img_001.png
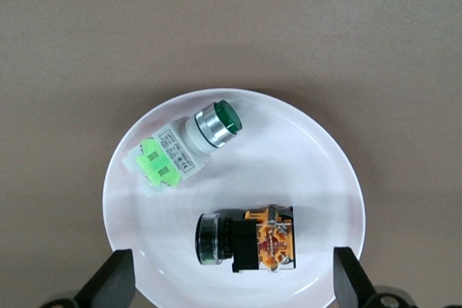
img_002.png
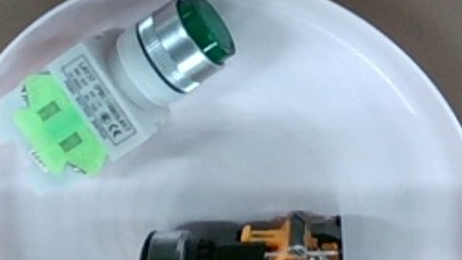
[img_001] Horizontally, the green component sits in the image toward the left.
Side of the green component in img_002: left.
